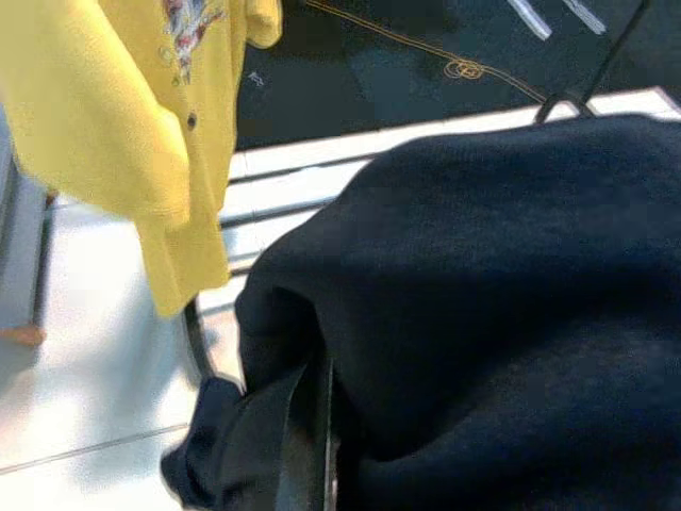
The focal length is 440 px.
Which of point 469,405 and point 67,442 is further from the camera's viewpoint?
point 67,442

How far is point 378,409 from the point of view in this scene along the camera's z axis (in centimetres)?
6.6

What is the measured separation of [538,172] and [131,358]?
85.7 cm

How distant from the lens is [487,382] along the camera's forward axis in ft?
0.200

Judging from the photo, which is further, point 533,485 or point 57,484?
point 57,484

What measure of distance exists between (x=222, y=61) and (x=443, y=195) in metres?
0.494

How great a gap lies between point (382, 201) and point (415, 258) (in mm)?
13

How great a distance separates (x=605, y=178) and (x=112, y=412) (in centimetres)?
84.9

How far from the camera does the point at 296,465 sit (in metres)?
0.060

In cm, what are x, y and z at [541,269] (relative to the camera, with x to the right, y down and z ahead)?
(2.7, 0.2, 5.7)

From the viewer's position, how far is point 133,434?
71.9 centimetres

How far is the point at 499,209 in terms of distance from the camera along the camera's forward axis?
6.1 centimetres

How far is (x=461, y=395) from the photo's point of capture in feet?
0.204

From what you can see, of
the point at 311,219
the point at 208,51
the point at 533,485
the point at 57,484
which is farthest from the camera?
the point at 57,484

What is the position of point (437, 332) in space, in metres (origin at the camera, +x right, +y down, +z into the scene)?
(0.014, 0.011, 0.061)

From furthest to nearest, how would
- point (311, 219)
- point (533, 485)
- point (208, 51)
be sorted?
point (208, 51), point (311, 219), point (533, 485)

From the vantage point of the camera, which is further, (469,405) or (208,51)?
(208,51)

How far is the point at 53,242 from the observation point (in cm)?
89.8

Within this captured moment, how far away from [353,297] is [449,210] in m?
0.019

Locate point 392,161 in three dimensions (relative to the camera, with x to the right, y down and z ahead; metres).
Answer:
(0.008, -0.015, 0.071)

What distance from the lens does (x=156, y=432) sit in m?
0.722

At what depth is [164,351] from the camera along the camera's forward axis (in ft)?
2.601
